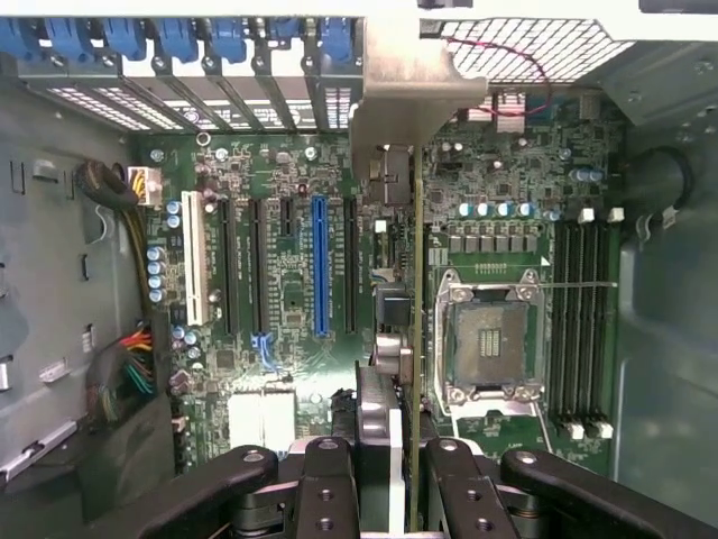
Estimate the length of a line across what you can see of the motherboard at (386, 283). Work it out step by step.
Physical span ~ 31.3 cm
Opposite edges: (153, 279), (614, 287)
Span in the image = sqrt((614 - 153)**2 + (287 - 279)**2) = 461 px
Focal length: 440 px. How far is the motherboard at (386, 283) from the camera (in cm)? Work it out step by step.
Distance = focal length * physical span / span in the image = 440 * 31.3 / 461 = 29.9 cm
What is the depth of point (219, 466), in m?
0.09
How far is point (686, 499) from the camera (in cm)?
24.7
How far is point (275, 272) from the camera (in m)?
0.30
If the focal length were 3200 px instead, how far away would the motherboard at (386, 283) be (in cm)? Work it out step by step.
Distance = focal length * physical span / span in the image = 3200 * 31.3 / 461 = 217.3 cm
